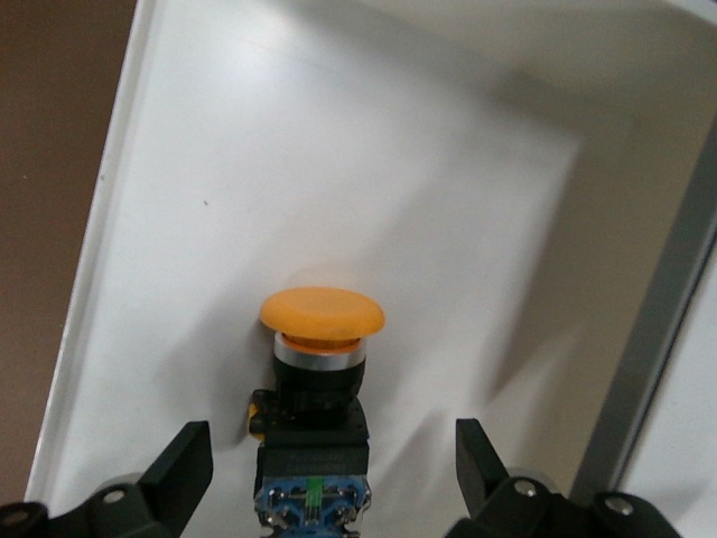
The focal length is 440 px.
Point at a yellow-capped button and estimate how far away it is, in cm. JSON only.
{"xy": [325, 318], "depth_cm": 11.8}
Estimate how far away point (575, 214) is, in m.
0.161
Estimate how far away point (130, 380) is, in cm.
14.9
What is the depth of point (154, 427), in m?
0.154
